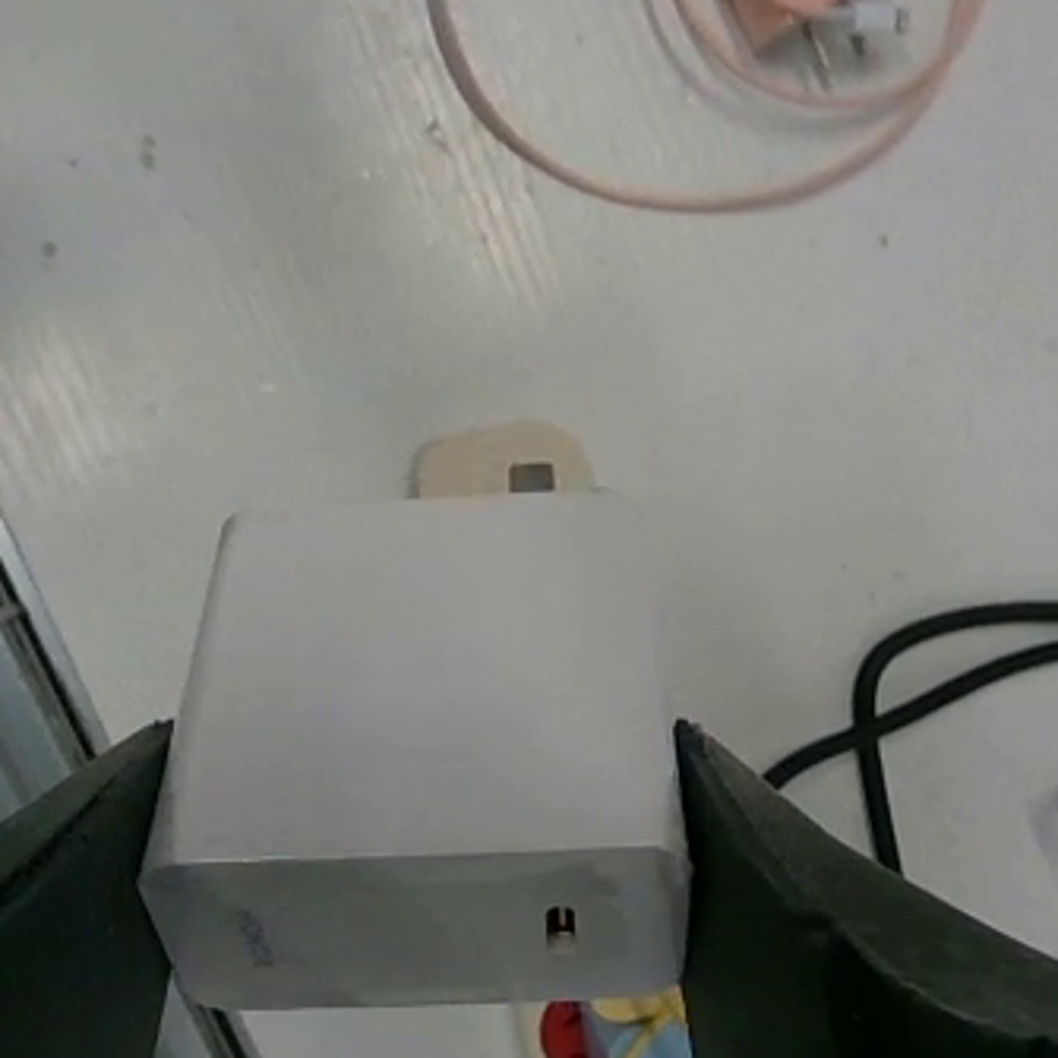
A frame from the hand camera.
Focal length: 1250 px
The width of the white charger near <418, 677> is 5 centimetres.
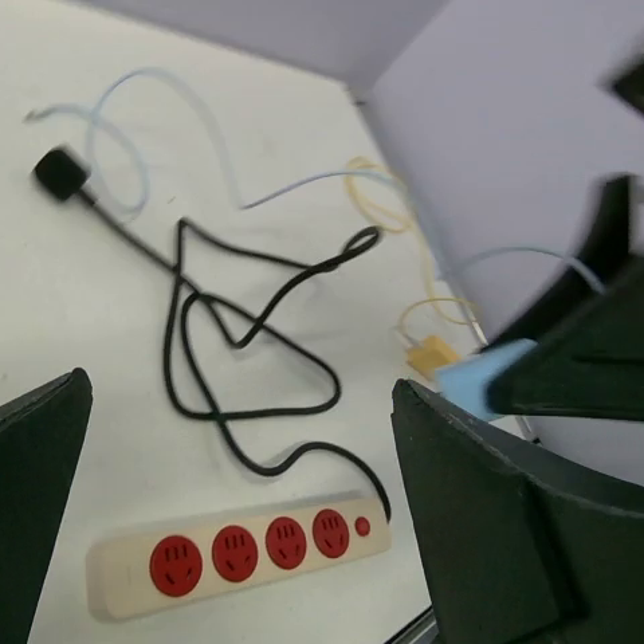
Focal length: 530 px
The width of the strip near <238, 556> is 5 centimetres.
